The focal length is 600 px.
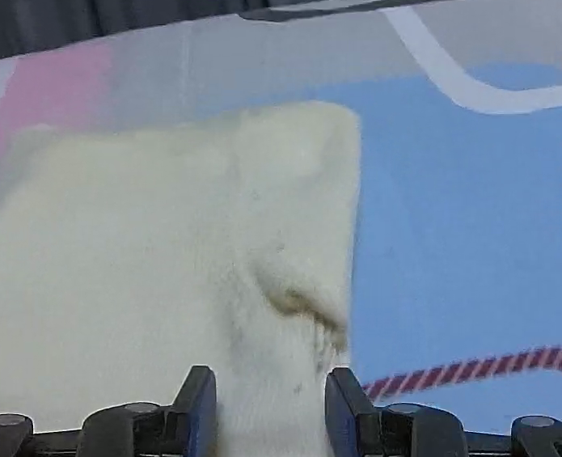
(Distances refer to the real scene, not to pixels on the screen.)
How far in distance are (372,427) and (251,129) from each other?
0.675 ft

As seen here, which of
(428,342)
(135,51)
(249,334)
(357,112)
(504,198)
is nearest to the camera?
(249,334)

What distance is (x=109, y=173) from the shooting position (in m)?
0.24

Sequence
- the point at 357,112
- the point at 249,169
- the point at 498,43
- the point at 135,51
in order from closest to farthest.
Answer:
1. the point at 249,169
2. the point at 357,112
3. the point at 498,43
4. the point at 135,51

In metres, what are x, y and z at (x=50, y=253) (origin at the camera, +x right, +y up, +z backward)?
(-0.082, -0.009, -0.204)

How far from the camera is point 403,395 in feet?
0.68

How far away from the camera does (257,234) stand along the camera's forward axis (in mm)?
202

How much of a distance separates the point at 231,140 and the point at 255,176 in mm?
54

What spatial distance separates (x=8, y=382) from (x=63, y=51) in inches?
15.77

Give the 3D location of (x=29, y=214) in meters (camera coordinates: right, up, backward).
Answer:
(-0.097, 0.006, -0.219)

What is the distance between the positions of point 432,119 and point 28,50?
1.19m

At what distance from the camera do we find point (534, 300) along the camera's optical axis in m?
0.23

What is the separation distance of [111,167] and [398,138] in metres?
0.16

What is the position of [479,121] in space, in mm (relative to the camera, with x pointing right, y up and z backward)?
(113, 61, -326)

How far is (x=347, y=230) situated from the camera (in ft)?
0.66

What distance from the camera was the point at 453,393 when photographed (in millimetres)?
203

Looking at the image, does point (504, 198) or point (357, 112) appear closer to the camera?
point (504, 198)

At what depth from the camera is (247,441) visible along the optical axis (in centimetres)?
14.6

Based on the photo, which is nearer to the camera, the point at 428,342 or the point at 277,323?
the point at 277,323

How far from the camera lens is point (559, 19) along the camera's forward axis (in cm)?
41.5

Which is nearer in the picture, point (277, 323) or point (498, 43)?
point (277, 323)

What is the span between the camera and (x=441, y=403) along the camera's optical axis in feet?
0.66

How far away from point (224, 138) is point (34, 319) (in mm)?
136
